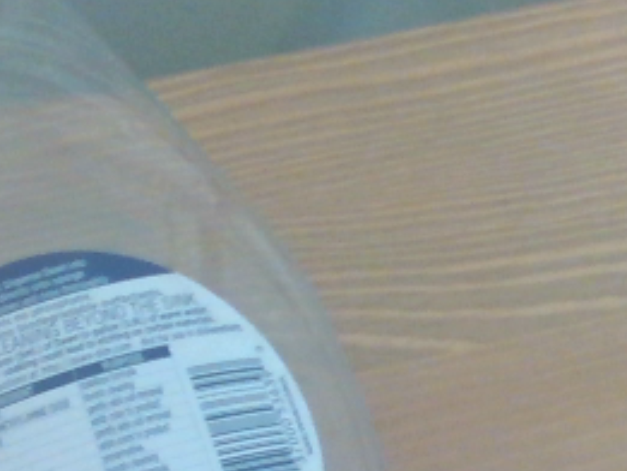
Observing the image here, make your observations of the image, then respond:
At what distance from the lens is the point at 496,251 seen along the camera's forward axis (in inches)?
13.31

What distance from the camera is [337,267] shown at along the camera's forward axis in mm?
334

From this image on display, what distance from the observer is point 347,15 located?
0.55m

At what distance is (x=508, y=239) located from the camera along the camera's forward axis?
0.34 metres

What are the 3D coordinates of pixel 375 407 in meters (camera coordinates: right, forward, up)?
(0.014, 0.318, -0.038)

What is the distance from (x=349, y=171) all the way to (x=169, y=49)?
0.692 ft

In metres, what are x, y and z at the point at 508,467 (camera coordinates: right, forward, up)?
(0.042, 0.311, -0.050)

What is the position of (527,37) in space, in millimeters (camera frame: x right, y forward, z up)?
(54, 369, 50)

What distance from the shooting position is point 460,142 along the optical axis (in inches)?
13.87

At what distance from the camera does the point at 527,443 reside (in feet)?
1.03

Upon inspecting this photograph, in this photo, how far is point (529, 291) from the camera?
13.10 inches

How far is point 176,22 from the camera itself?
533 millimetres

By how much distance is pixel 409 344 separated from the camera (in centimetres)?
32.5

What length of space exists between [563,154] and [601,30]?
1.55 inches

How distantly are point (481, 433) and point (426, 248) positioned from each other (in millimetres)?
48
